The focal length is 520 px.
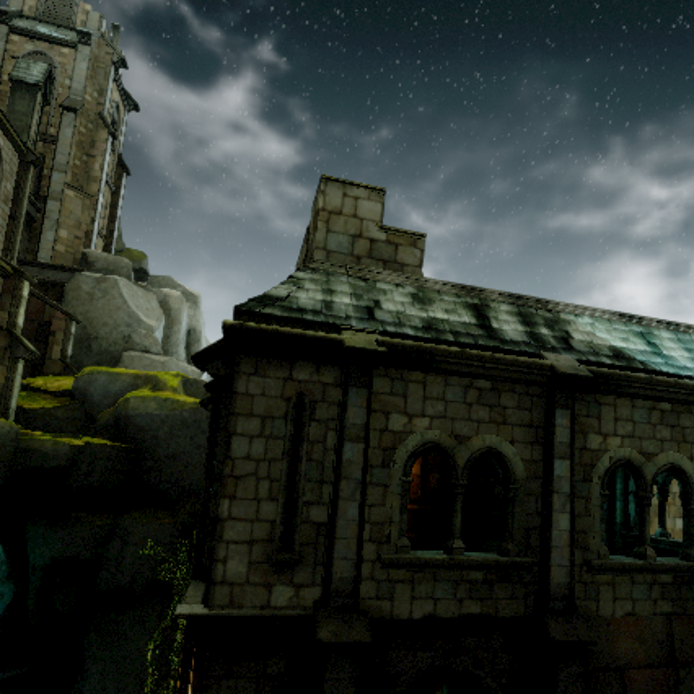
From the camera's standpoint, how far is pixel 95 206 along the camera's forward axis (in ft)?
106

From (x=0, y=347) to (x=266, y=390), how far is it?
54.5 feet

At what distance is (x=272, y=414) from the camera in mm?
8204

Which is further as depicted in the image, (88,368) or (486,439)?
(88,368)

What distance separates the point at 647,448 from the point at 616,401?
42.9 inches

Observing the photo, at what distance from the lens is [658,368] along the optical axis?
9.81m

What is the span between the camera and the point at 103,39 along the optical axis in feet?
114

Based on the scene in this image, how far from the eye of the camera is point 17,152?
2778 cm

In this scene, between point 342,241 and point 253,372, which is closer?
point 253,372

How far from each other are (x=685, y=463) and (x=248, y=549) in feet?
26.9

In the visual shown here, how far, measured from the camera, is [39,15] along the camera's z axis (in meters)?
34.4

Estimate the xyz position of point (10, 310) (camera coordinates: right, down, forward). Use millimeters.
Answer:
(-12331, -1215, 20690)

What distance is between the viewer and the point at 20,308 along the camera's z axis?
21.0m

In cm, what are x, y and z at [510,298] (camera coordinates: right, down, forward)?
(346, -97, 1079)

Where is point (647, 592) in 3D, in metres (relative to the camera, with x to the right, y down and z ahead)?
(5.47, 4.46, 8.65)

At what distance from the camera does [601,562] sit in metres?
8.39

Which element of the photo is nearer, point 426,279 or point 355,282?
point 355,282

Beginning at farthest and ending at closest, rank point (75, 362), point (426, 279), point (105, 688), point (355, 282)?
point (75, 362)
point (105, 688)
point (426, 279)
point (355, 282)

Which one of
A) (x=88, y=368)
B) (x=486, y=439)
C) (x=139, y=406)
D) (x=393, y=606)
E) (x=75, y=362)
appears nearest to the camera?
(x=393, y=606)

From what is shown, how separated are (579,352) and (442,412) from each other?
322 centimetres

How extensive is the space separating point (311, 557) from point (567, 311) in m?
7.30

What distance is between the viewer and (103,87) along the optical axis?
34069 millimetres

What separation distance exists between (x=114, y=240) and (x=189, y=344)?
8.21m
